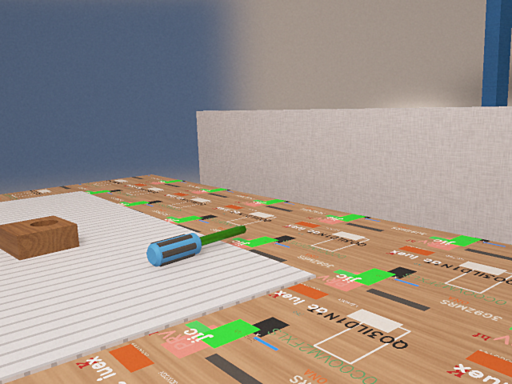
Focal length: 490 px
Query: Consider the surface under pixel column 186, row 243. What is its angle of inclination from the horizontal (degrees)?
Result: 53
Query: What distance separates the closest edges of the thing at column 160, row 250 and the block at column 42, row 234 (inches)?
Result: 4.6
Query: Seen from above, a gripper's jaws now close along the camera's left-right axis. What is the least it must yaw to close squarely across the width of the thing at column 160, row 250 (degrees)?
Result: 44
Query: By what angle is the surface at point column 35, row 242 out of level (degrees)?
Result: 90
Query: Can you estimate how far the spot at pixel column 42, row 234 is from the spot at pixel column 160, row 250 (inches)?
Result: 5.9
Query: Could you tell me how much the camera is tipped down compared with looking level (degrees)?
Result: 10
